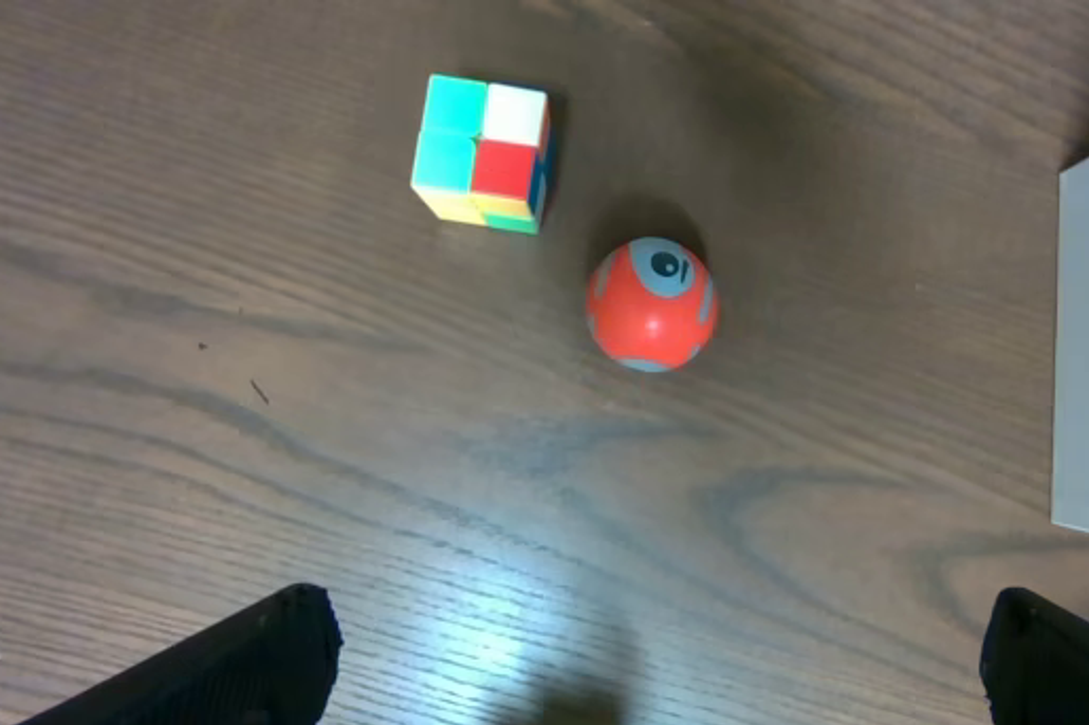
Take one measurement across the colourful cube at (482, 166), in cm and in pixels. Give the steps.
Real size ~ 6.0 cm
Endpoints: (473, 222), (496, 85)
Size in the image = sqrt((496 - 473)**2 + (222 - 85)**2) = 139 px
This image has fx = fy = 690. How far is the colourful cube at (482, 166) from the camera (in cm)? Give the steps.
Distance from the camera = focal length * real size / size in the image = 690 * 6.0 / 139 = 29.8 cm
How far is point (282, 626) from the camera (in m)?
0.085
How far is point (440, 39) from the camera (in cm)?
33.8
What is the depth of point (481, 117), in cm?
28.7
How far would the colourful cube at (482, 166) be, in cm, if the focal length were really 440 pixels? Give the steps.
Distance from the camera = focal length * real size / size in the image = 440 * 6.0 / 139 = 19.0 cm
